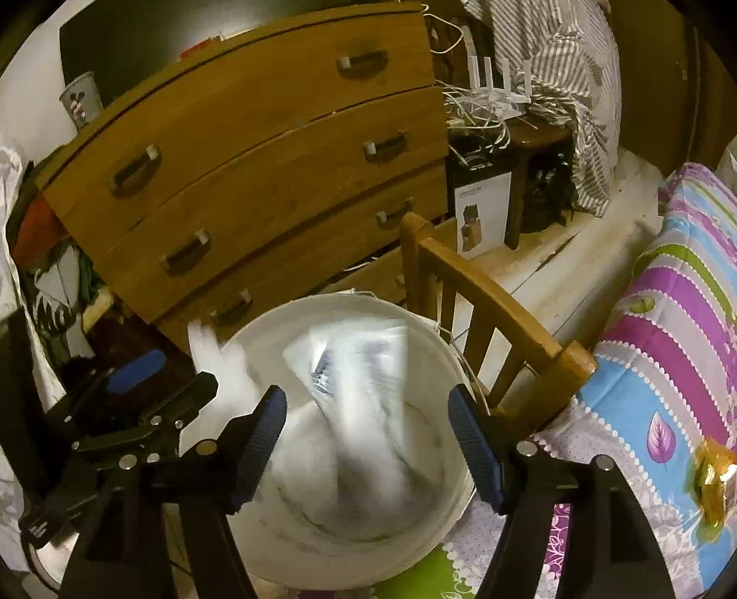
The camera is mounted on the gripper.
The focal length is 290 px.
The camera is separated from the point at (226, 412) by 23.6 cm.
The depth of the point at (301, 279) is 67.0 cm.
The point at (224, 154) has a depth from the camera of 40.9 cm.
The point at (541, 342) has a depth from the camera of 21.1 cm.
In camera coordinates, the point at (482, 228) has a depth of 89.7 cm.
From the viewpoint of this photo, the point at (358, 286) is 75.9 cm away.
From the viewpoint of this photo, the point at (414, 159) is 61.0 cm away.
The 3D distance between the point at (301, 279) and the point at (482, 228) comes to 60.7 cm.
